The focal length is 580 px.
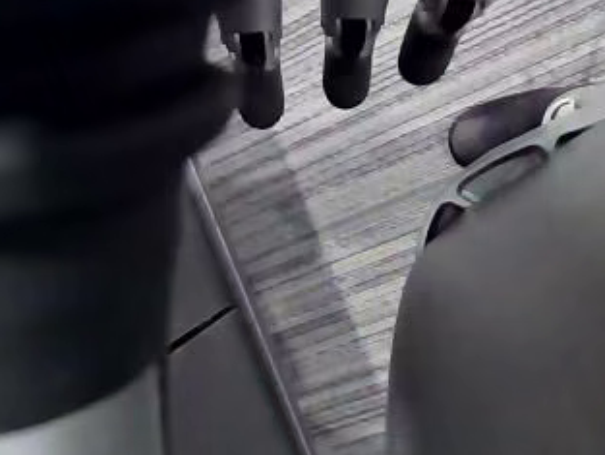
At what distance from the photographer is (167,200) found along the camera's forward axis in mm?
66

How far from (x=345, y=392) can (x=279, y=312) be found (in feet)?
0.366

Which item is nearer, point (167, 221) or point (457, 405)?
point (167, 221)

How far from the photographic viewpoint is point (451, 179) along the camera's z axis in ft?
1.945

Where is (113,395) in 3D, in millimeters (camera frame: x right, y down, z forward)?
(-24, 21, 71)

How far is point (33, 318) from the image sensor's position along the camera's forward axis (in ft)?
0.194

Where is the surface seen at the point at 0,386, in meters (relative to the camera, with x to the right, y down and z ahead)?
(-0.032, 0.017, 0.060)

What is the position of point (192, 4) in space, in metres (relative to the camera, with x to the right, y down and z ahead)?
(-0.011, -0.021, 0.054)

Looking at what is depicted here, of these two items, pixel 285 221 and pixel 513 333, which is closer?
pixel 513 333

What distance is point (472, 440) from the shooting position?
0.403ft

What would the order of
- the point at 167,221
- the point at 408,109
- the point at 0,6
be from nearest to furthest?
the point at 0,6 → the point at 167,221 → the point at 408,109

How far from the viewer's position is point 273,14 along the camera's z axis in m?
0.142

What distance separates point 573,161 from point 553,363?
0.047 meters

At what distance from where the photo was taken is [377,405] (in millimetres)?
634

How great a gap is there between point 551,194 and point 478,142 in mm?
472

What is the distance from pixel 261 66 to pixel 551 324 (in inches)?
3.68

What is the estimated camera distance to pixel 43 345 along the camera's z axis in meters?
0.061

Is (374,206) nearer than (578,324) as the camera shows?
No

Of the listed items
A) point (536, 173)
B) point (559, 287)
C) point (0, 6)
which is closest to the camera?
point (0, 6)

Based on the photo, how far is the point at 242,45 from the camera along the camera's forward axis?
5.67 inches

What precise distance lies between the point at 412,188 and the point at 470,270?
48.7 centimetres

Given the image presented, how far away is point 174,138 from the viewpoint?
61mm
